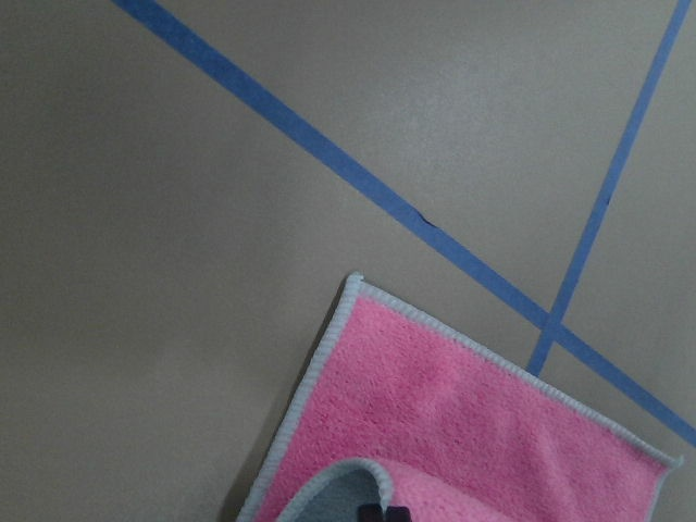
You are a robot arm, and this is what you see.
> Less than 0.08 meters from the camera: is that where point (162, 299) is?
no
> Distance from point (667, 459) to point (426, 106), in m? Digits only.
0.259
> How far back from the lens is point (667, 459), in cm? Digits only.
30.5
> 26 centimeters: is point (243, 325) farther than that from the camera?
no
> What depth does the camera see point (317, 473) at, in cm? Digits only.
20.7
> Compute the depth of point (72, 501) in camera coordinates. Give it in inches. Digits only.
6.9
